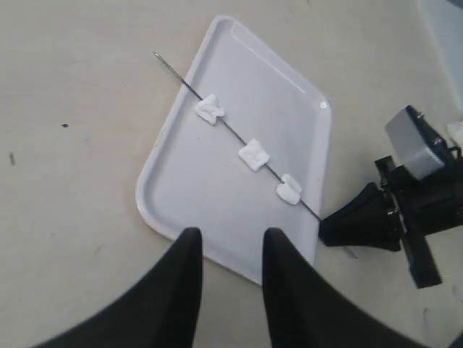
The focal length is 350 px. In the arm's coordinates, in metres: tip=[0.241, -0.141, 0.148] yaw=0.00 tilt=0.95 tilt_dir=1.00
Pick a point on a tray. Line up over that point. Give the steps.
Tray: pixel (195, 183)
Spot straight below the gripper: (88, 280)
Error right in the picture: about 0.079 m
Error up in the picture: about 0.083 m
Picture right, in the arm's axes = (cos(yaw), sin(yaw)) = (cos(0.00), sin(0.00)) = (1.000, 0.000)
Picture up, in the arm's axes = (-sin(yaw), cos(yaw)) = (0.000, 1.000)
Move = error right * picture right + error up * picture up = 0.079 * (1.000, 0.000) + 0.083 * (0.000, 1.000) = (0.079, 0.083) m
Goal = tip + move = (0.241, -0.141) + (0.079, 0.083) = (0.320, -0.058) m
Length of the move = sqrt(0.079^2 + 0.083^2) = 0.115 m
Lined up before the move (within 0.02 m)? 0.115 >= 0.02, so no
